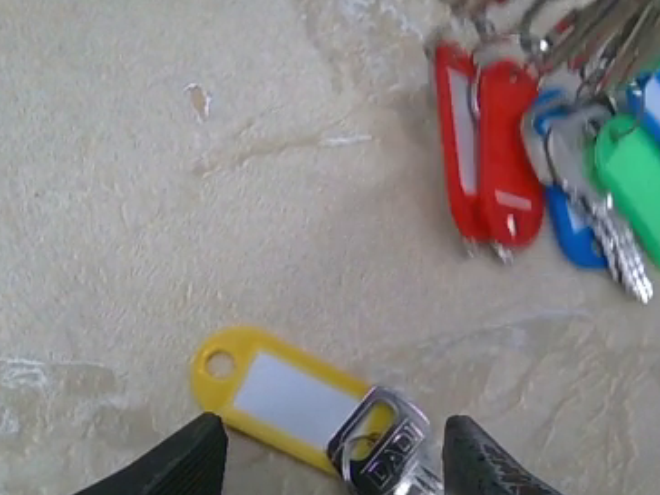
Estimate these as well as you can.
Is the point at x=93, y=463 farther from the camera than the point at x=454, y=35? (yes/no)
No.

What's the distance to the point at x=280, y=305 from the camera position?
0.164 m.

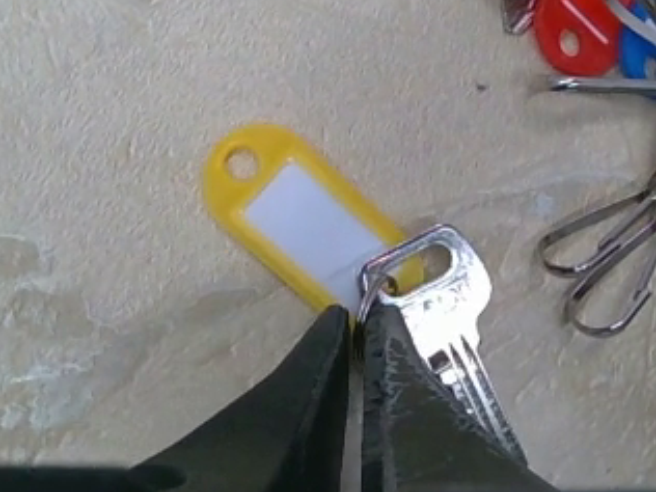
What's the distance to the point at x=131, y=426 from the camera position?
0.148 m.

